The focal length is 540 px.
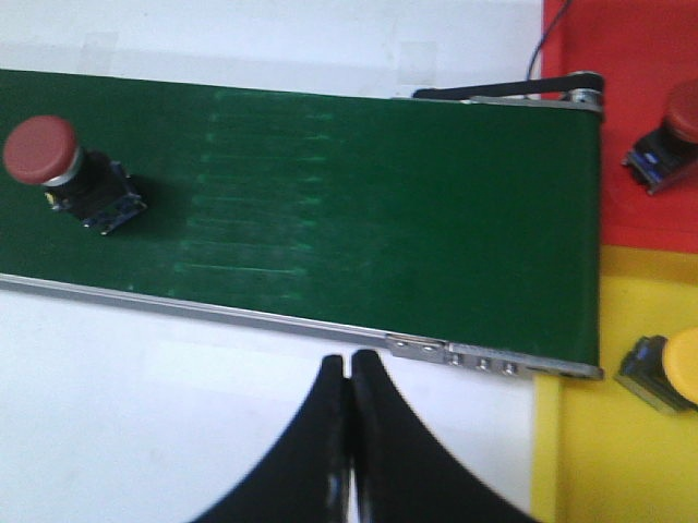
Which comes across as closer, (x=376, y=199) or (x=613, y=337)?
(x=376, y=199)

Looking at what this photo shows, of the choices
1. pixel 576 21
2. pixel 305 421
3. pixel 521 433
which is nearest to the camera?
pixel 305 421

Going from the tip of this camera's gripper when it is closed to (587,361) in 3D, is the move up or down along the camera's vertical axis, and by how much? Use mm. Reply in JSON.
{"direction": "down", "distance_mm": 26}

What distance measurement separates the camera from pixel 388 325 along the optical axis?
0.972 feet

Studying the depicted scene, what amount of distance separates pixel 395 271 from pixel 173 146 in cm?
16.5

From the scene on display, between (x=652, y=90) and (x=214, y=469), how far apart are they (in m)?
0.41

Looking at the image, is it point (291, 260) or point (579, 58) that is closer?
point (291, 260)

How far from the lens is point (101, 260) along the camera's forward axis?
12.93 inches

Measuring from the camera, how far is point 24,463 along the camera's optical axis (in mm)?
367

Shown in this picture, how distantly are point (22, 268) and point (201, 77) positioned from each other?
8.29 inches

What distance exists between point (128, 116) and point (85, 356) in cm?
17.2

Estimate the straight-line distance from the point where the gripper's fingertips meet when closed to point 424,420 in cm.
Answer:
24.7

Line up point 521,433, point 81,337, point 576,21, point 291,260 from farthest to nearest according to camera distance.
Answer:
point 576,21 → point 81,337 → point 521,433 → point 291,260

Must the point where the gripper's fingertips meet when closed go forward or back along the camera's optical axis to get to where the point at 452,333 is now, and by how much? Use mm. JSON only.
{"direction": "forward", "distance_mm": 174}

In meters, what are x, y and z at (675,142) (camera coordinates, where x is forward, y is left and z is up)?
(0.323, -0.197, 0.064)

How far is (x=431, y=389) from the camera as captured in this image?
35.1cm

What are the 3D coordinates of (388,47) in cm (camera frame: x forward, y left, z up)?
(43.9, -3.6, 16.4)

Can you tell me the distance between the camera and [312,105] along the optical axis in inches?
13.57

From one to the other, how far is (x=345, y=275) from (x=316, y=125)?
10.0 cm

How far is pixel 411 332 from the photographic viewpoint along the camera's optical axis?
0.29 meters

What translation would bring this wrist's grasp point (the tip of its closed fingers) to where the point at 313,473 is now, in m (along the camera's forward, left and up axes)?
(-0.046, 0.007, 0.003)

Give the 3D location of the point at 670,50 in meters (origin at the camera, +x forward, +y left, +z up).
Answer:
(0.405, -0.243, 0.148)

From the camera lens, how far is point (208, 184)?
0.34 metres

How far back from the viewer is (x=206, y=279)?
317 millimetres

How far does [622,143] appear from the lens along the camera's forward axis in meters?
0.39

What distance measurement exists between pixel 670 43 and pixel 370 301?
313 mm

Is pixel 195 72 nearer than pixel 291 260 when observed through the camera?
No
